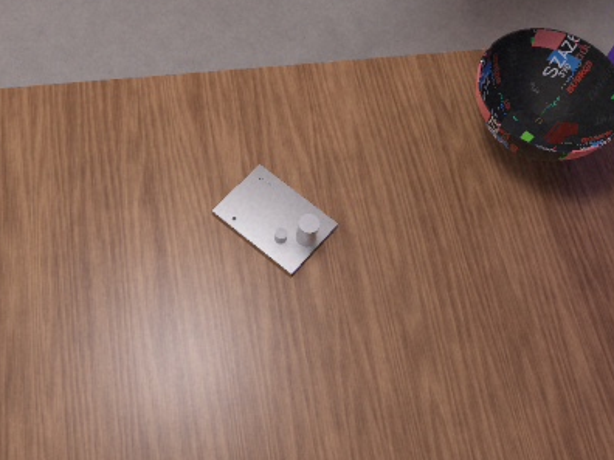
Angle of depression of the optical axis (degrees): 63°
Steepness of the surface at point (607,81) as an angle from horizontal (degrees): 74°
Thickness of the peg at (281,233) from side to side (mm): 13 millimetres
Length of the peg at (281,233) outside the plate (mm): 13 millimetres
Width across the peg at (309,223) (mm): 23 millimetres
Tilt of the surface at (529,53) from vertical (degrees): 26°
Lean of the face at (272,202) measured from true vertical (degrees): 90°
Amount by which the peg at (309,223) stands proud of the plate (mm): 34 millimetres
